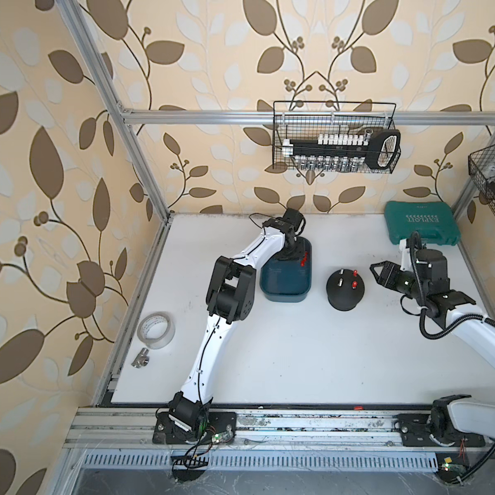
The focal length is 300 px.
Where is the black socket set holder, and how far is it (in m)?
(381, 148), 0.853 m
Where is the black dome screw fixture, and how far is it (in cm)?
(338, 302), 94.0 cm
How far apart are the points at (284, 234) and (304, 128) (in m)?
0.371
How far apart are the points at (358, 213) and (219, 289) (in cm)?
74.6
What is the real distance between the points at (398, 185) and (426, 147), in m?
0.169
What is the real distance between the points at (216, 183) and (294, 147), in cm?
41.9
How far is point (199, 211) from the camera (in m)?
1.259
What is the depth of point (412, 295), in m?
0.721
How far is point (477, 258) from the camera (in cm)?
114.6
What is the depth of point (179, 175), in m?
1.121
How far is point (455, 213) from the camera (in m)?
1.224
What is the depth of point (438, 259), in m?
0.651
